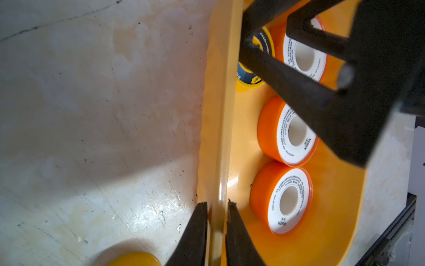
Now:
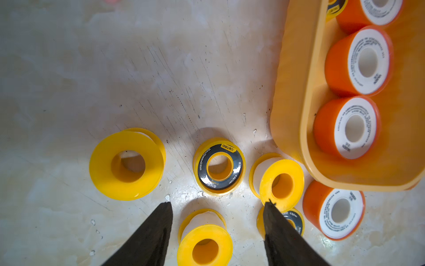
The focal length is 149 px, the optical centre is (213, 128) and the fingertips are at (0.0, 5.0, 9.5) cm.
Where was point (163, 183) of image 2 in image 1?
out of view
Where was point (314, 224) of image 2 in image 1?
out of view
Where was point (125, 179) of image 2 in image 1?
out of view
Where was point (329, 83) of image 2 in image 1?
[263, 150]
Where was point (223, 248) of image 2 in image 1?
out of view
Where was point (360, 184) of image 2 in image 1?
out of view
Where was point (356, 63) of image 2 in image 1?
[286, 135]
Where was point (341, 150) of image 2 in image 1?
[276, 228]
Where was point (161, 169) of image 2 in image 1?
out of view
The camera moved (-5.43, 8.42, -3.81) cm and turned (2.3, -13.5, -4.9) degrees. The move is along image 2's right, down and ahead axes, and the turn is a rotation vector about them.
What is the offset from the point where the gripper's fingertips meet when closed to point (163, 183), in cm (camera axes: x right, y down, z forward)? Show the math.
In image 1: out of view, so can't triangulate
Depth ≈ 15.8 cm
Right of the camera ≈ -5.3 cm
Down from the camera ≈ 5.5 cm
From the fingertips = (right, down, depth) - fingertips = (-5.3, 5.5, 15.8) - (0.0, 5.0, 9.5) = (-5.3, 0.5, 6.3) cm
Is that point where the fingertips would close? no
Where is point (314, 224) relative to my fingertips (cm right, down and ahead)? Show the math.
In image 1: out of view, so can't triangulate
Depth ≈ 19.0 cm
Right of the camera ≈ 12.9 cm
Down from the camera ≈ 11.5 cm
From the fingertips = (right, down, depth) - fingertips = (12.9, 11.5, 19.0) - (0.0, 5.0, 9.5) = (12.9, 6.5, 9.5) cm
Is that point where the fingertips would close? no
